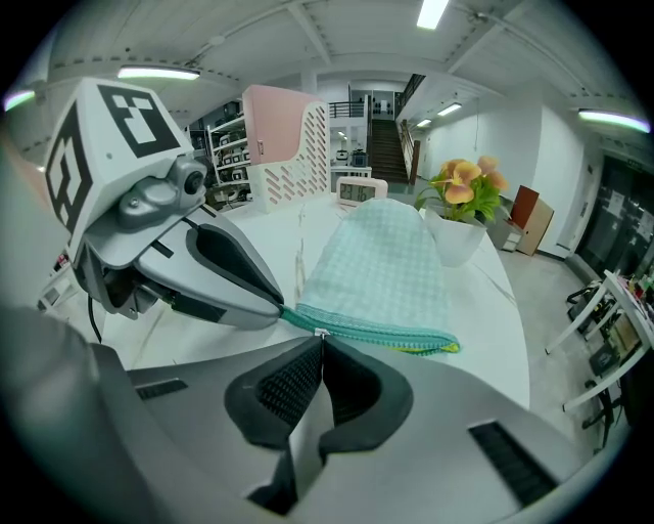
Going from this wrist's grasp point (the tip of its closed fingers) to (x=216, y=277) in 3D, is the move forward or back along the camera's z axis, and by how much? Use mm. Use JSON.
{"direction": "back", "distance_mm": 24}

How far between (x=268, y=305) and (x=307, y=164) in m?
0.434

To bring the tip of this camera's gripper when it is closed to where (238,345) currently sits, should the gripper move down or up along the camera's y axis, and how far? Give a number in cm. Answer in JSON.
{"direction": "down", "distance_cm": 1.9}

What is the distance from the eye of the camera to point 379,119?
3.510m

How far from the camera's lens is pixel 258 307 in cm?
9.8

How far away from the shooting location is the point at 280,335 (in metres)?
0.120

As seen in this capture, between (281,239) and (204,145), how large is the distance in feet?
16.187

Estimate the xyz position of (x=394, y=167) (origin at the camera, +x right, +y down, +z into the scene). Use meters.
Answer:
(2.001, -2.641, 3.821)

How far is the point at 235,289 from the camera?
9.0 centimetres

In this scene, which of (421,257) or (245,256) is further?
(421,257)

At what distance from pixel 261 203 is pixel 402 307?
0.402m

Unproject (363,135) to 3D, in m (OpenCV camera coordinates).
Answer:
(1.083, -3.513, 3.625)

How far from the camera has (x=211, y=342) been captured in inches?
4.32

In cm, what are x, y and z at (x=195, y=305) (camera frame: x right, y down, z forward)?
(-7.4, 2.6, 7.1)

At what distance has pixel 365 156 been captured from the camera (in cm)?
203.8

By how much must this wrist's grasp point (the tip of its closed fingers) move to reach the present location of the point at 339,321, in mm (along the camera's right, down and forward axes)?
(18, -7, 2)

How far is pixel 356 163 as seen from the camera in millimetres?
2128

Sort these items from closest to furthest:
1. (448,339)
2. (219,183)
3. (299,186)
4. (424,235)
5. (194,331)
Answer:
(448,339)
(194,331)
(424,235)
(299,186)
(219,183)

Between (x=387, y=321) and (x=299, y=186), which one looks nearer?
(x=387, y=321)

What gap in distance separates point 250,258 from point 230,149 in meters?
3.870

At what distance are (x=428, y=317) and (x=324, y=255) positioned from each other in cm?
11.8

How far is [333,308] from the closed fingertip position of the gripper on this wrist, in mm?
23

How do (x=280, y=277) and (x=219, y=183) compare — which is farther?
(x=219, y=183)

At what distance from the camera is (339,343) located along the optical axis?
93mm

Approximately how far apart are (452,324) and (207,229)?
0.223m

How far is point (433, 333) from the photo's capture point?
0.301 ft

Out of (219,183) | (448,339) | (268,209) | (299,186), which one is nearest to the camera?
(448,339)
